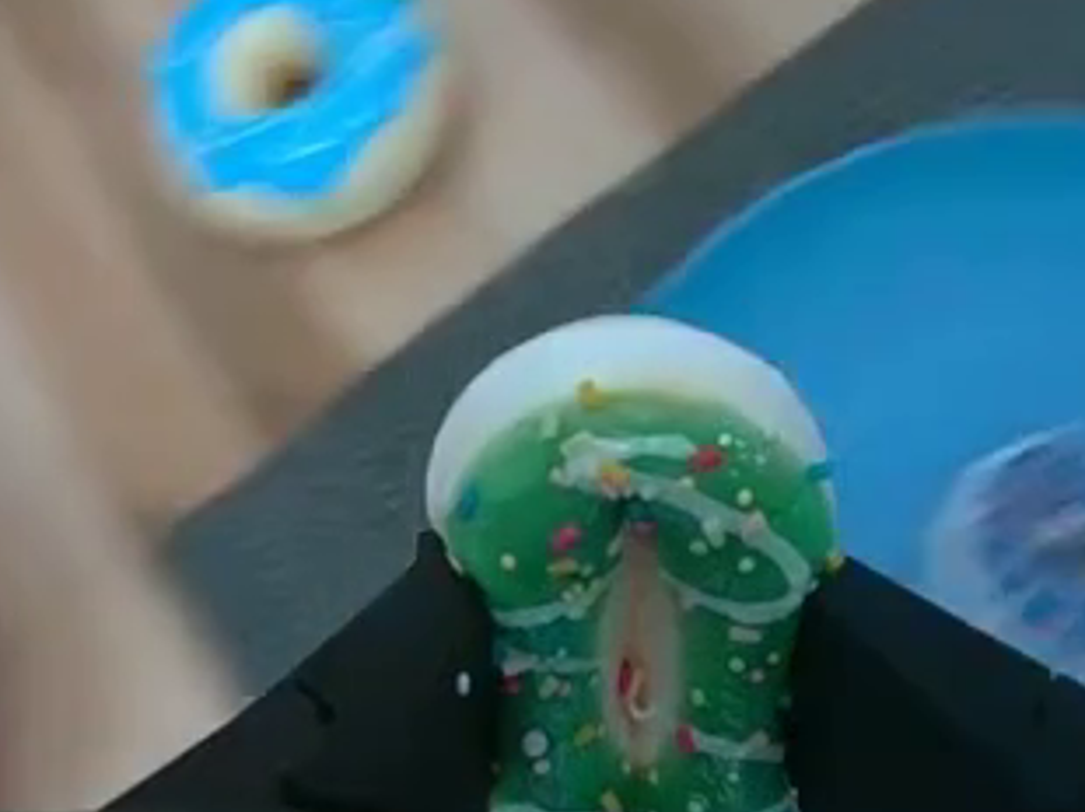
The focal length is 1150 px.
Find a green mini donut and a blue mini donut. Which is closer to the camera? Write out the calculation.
Green mini donut: pixel (631, 509), depth ≈ 9.3 cm
Blue mini donut: pixel (295, 64), depth ≈ 28.5 cm
Comparison: 9.3 < 28.5
Closer: green mini donut
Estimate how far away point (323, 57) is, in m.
0.282
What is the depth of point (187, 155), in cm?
28.6
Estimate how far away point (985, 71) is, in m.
0.266
